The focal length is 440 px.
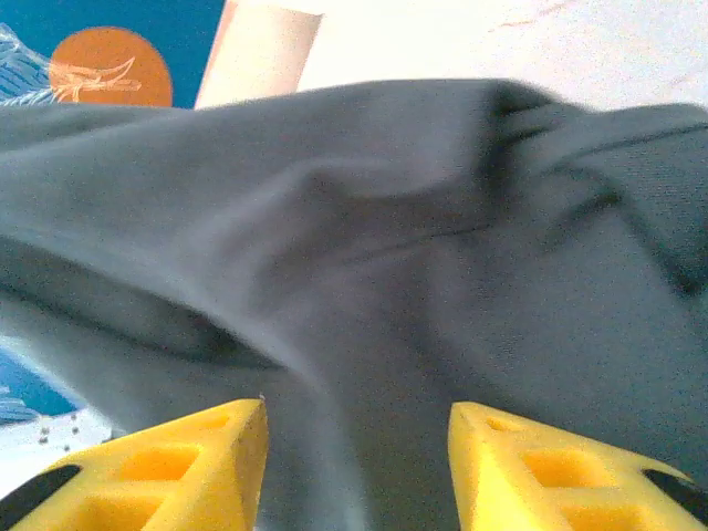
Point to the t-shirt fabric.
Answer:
(420,243)

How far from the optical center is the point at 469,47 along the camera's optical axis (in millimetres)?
349

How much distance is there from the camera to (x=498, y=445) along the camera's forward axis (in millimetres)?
71

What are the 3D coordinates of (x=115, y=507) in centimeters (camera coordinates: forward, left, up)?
(6.0, 3.3, -3.4)

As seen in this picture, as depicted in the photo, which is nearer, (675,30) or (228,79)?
(675,30)

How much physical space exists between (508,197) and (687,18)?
5.08 inches

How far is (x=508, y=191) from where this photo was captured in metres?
0.206

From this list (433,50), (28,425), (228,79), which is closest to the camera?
(433,50)

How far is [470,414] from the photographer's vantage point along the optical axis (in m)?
0.082

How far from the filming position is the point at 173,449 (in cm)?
7.2

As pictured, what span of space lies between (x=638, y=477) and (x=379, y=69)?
0.470 meters

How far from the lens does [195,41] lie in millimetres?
647

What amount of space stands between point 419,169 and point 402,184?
0.012m

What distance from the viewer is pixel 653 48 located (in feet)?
0.735

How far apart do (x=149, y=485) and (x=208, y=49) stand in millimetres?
724

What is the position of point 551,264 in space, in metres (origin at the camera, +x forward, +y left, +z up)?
(0.185, -0.085, 0.000)

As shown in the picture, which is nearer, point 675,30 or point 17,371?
point 675,30

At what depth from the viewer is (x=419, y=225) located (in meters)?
0.193
